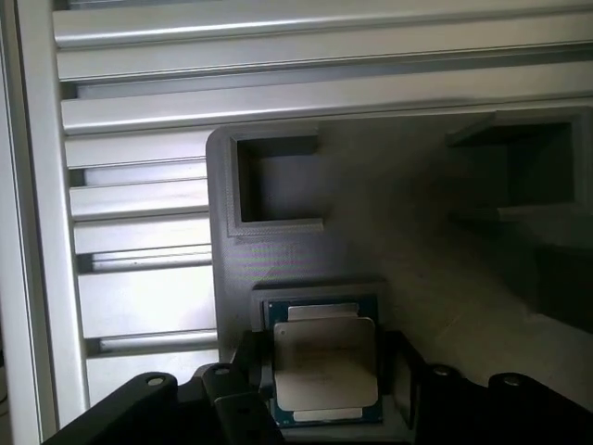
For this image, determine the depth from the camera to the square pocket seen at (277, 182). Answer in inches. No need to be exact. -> 6in.
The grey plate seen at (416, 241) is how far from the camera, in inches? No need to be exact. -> 6in.
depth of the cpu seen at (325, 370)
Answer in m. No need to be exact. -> 0.15m.
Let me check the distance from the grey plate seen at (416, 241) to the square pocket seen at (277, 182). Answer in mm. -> 66mm.
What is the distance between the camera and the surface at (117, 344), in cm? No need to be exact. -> 17cm.
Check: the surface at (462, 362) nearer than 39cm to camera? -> Yes.
